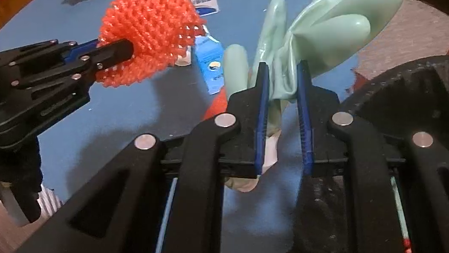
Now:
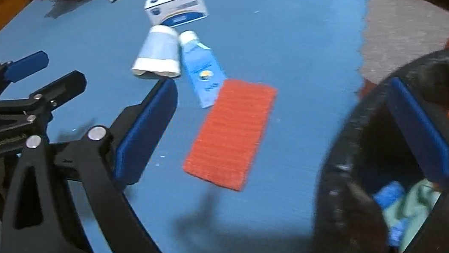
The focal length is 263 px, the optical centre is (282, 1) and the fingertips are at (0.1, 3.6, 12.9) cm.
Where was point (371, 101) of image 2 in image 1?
[359, 98]
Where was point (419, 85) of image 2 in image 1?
[404, 88]
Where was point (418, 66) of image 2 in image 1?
[405, 69]
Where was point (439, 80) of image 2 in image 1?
[425, 85]
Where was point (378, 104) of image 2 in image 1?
[363, 101]
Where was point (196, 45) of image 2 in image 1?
[208, 38]
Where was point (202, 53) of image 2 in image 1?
[213, 46]
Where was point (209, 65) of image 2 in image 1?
[217, 56]
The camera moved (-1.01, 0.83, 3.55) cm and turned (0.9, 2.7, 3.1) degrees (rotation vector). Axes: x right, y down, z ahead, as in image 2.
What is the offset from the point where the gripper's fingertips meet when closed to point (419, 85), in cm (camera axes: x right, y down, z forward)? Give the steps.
Match in image 1: (404, 88)
Lens distortion: too large to triangulate
Estimated depth ≈ 25.6 cm
Right of the camera ≈ 15.4 cm
Down from the camera ≈ 9.4 cm
From the fingertips = (right, down, depth) - fingertips = (15.4, 9.4, 25.6) - (0.1, 3.6, 12.9) = (15.3, 5.8, 12.7) cm
If I closed now, would that point be between the fingertips? no
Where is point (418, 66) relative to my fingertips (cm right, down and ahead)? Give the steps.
Match in image 1: (405, 69)
Lens distortion: too large to triangulate
Estimated depth ≈ 26.5 cm
Right of the camera ≈ 15.6 cm
Down from the camera ≈ 7.3 cm
From the fingertips = (right, down, depth) - fingertips = (15.6, 7.3, 26.5) - (0.1, 3.6, 12.9) = (15.5, 3.7, 13.6) cm
If I closed now, would that point be between the fingertips? no
